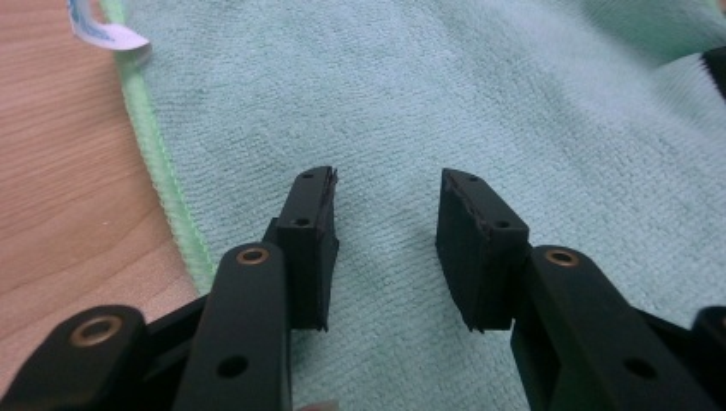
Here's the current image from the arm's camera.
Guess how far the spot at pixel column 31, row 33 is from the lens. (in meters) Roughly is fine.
0.13
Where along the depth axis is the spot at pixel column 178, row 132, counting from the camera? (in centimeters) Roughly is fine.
11
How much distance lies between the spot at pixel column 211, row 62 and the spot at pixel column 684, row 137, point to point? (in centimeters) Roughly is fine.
18
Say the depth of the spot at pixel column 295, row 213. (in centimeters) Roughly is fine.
8
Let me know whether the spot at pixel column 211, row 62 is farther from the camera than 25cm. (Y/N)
N
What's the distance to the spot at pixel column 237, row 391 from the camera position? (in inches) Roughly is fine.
2
